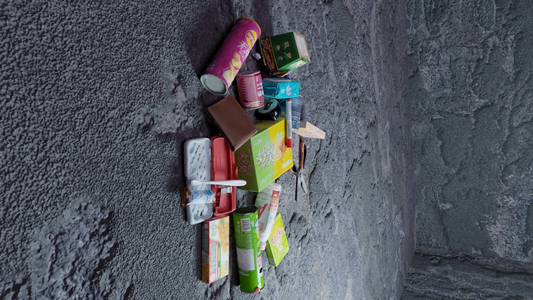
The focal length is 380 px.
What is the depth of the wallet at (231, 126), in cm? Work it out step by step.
Opposite edges: (218, 101), (245, 142)
Physical size parallel to the image plane: about 12.2 cm
Apparent size = sqrt((245 - 218)^2 + (142 - 101)^2) = 49 px
Depth = focal length * physical size / apparent size = 380 * 12.2 / 49 = 94.6 cm
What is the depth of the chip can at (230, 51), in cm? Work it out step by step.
Opposite edges: (252, 19), (209, 91)
Physical size parallel to the image plane: about 20.6 cm
Apparent size = sqrt((252 - 209)^2 + (91 - 19)^2) = 84 px
Depth = focal length * physical size / apparent size = 380 * 20.6 / 84 = 93.2 cm
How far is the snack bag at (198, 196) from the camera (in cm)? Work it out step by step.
Opposite edges: (180, 197), (214, 193)
Physical size parallel to the image plane: about 7.8 cm
Apparent size = sqrt((214 - 180)^2 + (197 - 193)^2) = 34 px
Depth = focal length * physical size / apparent size = 380 * 7.8 / 34 = 87.2 cm
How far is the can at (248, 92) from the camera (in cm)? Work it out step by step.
Opposite edges: (247, 71), (254, 109)
Physical size parallel to the image plane: about 10.3 cm
Apparent size = sqrt((254 - 247)^2 + (109 - 71)^2) = 39 px
Depth = focal length * physical size / apparent size = 380 * 10.3 / 39 = 100.4 cm
